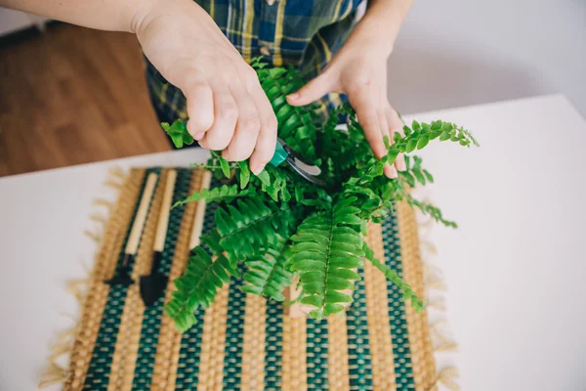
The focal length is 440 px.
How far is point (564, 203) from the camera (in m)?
0.698
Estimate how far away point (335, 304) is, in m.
0.395
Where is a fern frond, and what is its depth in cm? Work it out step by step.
Pixel: (328, 256)
Edges: (317, 318), (338, 200)
Size in the image = sqrt((338 - 317)^2 + (318 - 200)^2) = 120 px
Actual size ≈ 11.5 cm
Distance = focal length * actual size / size in the image = 440 * 11.5 / 120 = 42.2 cm
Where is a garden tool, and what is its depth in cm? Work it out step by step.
Pixel: (156, 277)
Edges: (148, 306), (172, 170)
Size in the image = sqrt((172 - 148)^2 + (306 - 170)^2) = 138 px
Actual size ≈ 19.2 cm
Distance = focal length * actual size / size in the image = 440 * 19.2 / 138 = 61.2 cm
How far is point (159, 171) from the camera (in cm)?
71.2
